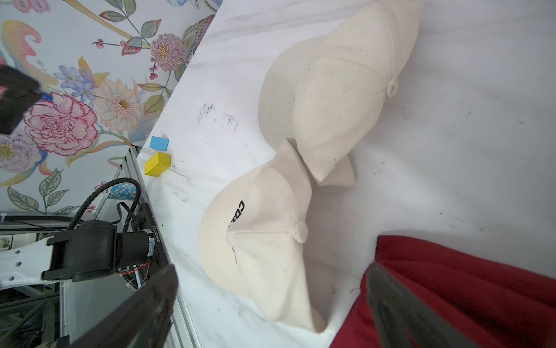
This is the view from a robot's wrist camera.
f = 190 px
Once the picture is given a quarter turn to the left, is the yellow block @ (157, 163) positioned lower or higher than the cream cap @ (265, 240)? Lower
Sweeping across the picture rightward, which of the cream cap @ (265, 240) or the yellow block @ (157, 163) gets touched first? The yellow block
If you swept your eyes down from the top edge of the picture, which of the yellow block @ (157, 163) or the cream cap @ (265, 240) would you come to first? The yellow block
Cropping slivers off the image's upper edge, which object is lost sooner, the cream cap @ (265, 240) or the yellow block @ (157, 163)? The yellow block
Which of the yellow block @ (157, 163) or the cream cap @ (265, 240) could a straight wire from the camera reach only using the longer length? The yellow block
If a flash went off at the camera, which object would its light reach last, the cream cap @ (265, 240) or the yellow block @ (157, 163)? The yellow block
